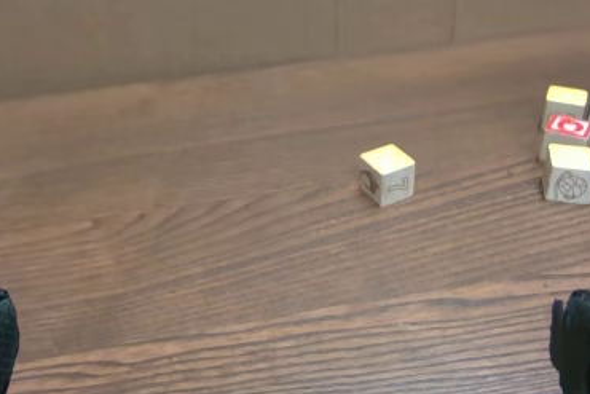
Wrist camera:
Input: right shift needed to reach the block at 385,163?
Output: Yes.
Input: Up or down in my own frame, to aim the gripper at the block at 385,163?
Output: Down.
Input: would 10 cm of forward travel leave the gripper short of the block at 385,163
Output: Yes.
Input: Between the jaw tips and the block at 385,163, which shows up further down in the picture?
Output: The jaw tips.
